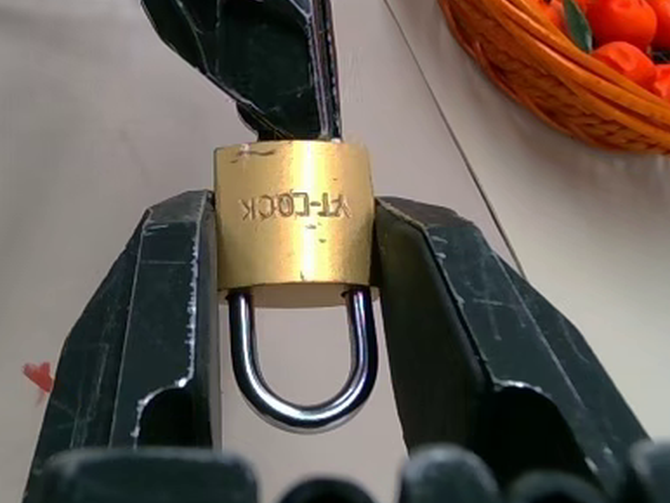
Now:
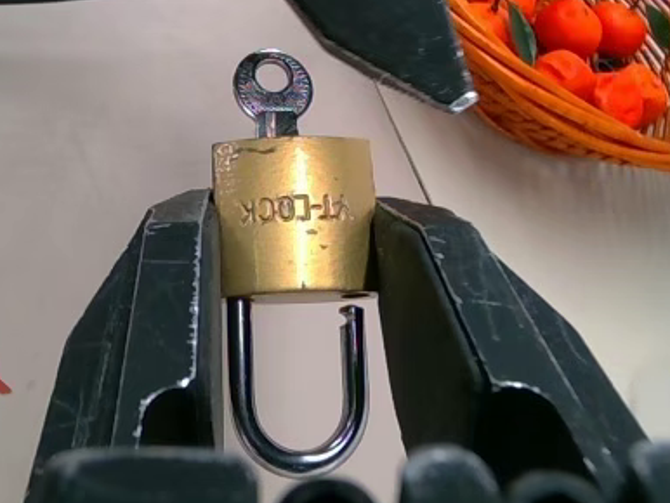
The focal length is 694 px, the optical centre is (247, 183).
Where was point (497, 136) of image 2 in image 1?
[551, 131]
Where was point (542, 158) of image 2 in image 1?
[598, 154]
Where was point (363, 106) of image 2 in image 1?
[413, 102]
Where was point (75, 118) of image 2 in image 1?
[124, 116]
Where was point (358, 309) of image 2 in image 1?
on the gripper
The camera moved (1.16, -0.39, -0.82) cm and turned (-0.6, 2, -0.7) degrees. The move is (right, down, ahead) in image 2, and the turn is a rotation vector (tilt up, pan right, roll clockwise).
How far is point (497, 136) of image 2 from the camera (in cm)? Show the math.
Match in image 1: (551, 131)
Lens distortion: small
With the camera's turn undone = (551, 131) rotated by (0.6, -2, 0.7) degrees = (523, 128)
Parallax in x = 523 - 497 = 26 px
Pixels from centre = 523 - 247 = 276 px
Depth = (focal length × move right - pixels from centre × move ahead) / parallax = (694 × 1.16 - 276 × (-0.82)) / 26 = (805.04 - (-226.32)) / 26 = 1031.36 / 26 = 39.7 cm
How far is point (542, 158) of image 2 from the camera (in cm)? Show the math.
Match in image 1: (598, 154)
Lens distortion: small
With the camera's turn undone = (598, 154) rotated by (0.6, -2, 0.7) degrees = (569, 151)
Parallax in x = 569 - 542 = 27 px
Pixels from centre = 569 - 247 = 322 px
Depth = (focal length × move right - pixels from centre × move ahead) / parallax = (694 × 1.16 - 322 × (-0.82)) / 27 = (805.04 - (-264.04)) / 27 = 1069.08 / 27 = 39.6 cm
